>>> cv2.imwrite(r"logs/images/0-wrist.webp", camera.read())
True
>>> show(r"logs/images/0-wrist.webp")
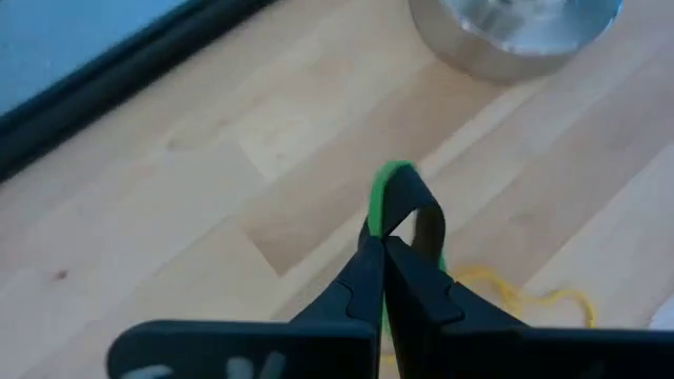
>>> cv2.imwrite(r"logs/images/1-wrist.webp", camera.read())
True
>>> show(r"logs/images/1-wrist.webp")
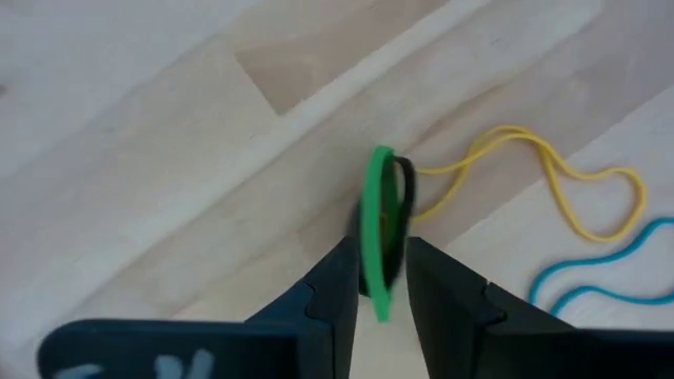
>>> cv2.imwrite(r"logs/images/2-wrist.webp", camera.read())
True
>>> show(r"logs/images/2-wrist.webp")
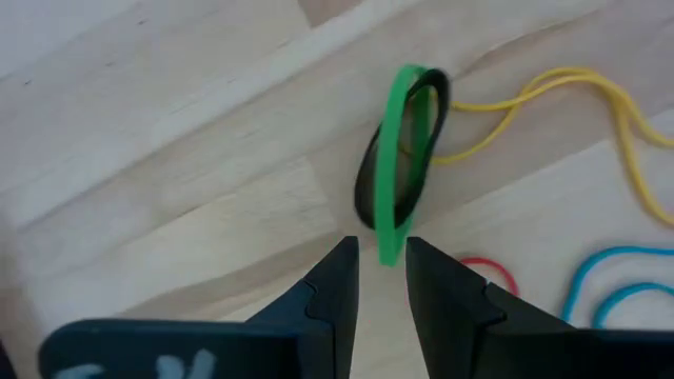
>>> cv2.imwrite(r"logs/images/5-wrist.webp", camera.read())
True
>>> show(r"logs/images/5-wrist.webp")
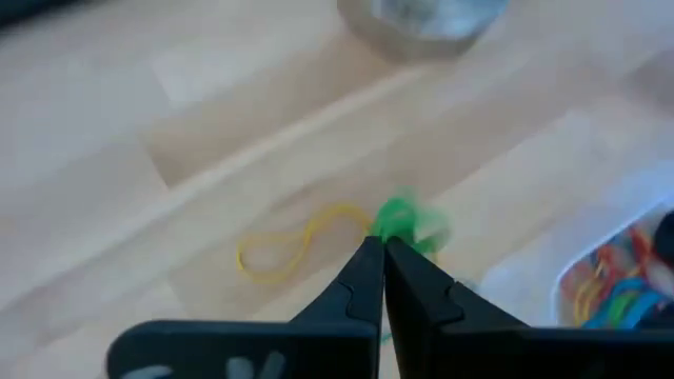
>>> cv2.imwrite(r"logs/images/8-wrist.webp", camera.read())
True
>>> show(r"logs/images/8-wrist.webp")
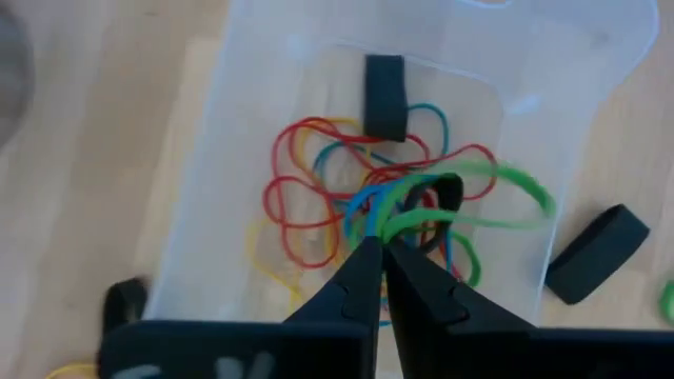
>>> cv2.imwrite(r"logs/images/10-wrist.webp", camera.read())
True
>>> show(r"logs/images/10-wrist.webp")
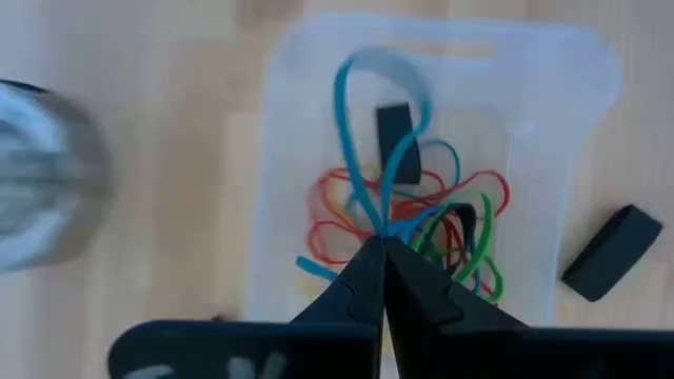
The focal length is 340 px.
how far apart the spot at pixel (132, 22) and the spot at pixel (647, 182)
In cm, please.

Straight line: 35.5 cm.

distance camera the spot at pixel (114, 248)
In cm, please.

I'd estimate 24.5 cm.

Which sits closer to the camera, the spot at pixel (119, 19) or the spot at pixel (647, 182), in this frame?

The spot at pixel (647, 182), it seems.

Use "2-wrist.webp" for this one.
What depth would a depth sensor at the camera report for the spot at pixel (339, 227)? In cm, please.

Around 14.3 cm.

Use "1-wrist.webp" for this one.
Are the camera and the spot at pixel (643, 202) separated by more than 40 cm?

No

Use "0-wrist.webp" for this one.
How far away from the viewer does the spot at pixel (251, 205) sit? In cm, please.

Looks like 20.2 cm.

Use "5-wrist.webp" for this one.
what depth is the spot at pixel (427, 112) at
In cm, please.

The depth is 25.1 cm.

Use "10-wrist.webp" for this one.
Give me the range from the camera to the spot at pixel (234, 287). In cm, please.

Maybe 23.3 cm.

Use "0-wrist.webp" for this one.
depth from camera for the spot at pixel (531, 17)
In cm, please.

Roughly 19.4 cm.

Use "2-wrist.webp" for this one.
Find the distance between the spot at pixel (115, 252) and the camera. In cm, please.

About 15.0 cm from the camera.

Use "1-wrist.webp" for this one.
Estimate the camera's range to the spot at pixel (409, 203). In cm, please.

That's 15.5 cm.

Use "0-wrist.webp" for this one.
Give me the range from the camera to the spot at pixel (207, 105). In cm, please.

Depth: 21.4 cm.

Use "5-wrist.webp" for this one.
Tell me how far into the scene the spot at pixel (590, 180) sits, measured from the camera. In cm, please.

It's about 25.5 cm away.

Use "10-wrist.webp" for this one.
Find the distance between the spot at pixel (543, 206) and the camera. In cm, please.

Somewhere near 20.9 cm.

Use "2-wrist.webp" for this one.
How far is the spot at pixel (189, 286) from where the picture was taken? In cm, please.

Its depth is about 14.8 cm.

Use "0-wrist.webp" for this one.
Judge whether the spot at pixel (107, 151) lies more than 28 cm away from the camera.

No

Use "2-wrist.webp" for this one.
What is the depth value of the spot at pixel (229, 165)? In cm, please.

Estimated at 14.6 cm.

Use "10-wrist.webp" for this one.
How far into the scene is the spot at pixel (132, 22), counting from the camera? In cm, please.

Estimated at 24.3 cm.

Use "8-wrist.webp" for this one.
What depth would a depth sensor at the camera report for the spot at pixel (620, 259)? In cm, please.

Approximately 17.2 cm.

